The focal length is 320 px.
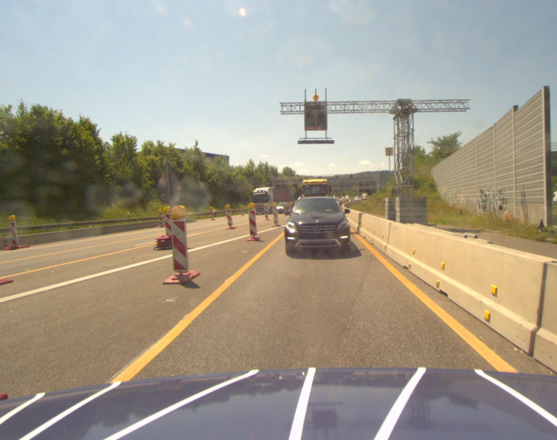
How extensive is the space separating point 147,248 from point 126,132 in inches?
1428

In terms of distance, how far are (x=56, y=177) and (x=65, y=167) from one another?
1.24m

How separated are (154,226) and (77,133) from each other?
1540 centimetres

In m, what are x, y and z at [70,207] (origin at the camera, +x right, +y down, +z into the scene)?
(-19.56, -1.27, 33.38)

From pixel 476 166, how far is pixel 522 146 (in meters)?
9.71

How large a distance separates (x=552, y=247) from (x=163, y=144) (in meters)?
52.3

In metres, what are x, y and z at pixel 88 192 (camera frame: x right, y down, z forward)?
(-20.16, -3.06, 37.51)

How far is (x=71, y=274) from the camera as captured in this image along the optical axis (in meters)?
9.25

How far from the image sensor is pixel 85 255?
42.6ft

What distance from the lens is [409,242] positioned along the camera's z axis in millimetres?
6760

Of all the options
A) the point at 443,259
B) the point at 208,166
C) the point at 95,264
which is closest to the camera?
the point at 443,259

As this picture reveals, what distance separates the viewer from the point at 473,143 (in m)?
23.7

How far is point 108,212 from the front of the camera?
119 feet

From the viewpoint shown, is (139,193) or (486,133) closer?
(486,133)

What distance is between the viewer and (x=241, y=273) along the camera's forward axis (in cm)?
797

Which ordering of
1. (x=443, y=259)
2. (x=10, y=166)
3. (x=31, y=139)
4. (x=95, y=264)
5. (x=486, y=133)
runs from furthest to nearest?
(x=31, y=139) > (x=10, y=166) > (x=486, y=133) > (x=95, y=264) > (x=443, y=259)

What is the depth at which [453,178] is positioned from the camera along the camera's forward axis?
31.4 metres

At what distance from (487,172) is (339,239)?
17.1 meters

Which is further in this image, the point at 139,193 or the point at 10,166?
the point at 139,193

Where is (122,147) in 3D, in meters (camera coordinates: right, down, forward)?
(-19.90, -9.54, 44.36)

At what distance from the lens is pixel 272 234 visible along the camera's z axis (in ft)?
55.3

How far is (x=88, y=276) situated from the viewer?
28.9 ft

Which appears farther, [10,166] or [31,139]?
[31,139]
